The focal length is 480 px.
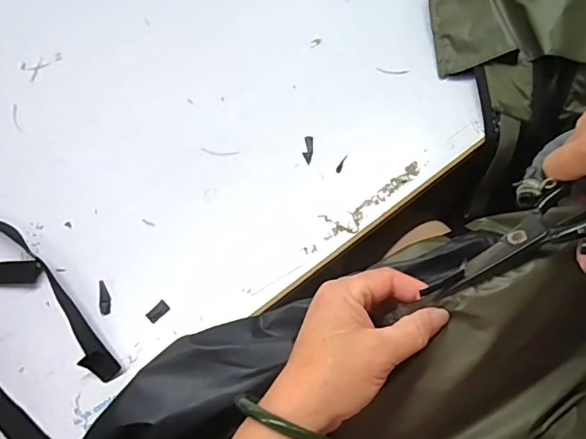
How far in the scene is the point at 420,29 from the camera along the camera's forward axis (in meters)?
0.509

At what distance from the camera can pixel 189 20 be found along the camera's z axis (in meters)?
0.536

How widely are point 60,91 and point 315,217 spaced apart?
30.3 centimetres

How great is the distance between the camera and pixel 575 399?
14.99 inches

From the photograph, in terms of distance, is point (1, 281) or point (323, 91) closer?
point (1, 281)

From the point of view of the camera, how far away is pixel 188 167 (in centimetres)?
47.1

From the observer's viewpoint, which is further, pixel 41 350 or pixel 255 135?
pixel 255 135

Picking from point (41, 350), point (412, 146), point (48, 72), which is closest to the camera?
point (41, 350)

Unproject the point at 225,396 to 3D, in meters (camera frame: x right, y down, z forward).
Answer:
(-0.047, 0.125, 0.336)

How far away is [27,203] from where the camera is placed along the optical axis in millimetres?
465

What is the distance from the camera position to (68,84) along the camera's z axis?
514mm

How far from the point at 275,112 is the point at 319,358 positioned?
281mm

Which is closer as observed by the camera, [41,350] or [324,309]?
[324,309]

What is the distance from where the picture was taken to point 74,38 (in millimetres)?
539

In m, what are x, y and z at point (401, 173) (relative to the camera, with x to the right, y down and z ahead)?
(0.104, -0.044, 0.450)

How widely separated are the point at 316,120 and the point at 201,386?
0.273 m

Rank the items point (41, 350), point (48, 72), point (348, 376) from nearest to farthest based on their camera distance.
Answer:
1. point (348, 376)
2. point (41, 350)
3. point (48, 72)

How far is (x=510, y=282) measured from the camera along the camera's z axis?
302 millimetres

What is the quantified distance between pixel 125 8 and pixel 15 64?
0.436 feet

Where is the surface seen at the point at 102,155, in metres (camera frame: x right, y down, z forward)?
(-0.186, -0.063, 0.479)

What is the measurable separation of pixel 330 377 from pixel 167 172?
0.920 ft

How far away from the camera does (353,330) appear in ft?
0.935

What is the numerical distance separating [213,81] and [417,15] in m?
0.235
